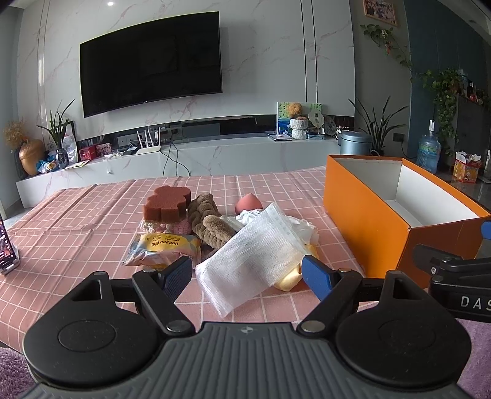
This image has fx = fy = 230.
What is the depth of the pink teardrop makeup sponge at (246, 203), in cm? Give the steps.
Actual size ≈ 4.7 cm
Endpoints: (235, 206), (259, 200)
Size in pixels = √((259 − 235)² + (206 − 200)²) = 25 px
Depth = focal length × actual size / size in pixels = 230 × 4.7 / 25 = 43.2 cm
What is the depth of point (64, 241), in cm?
40.2
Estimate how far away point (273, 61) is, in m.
1.540
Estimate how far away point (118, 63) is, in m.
1.331
